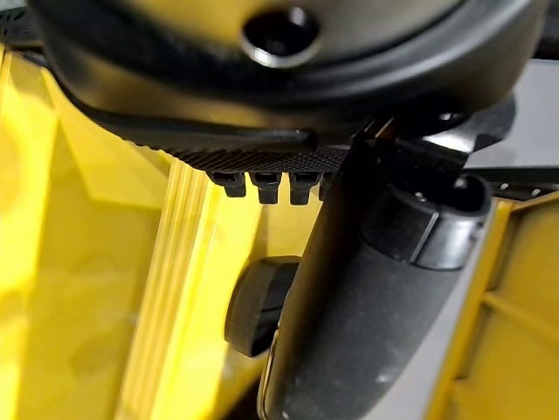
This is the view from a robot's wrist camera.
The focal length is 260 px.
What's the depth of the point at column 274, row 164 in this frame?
9 cm
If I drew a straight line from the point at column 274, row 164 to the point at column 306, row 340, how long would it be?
5 cm
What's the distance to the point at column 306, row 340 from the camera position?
7 cm
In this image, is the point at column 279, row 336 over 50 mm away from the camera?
yes
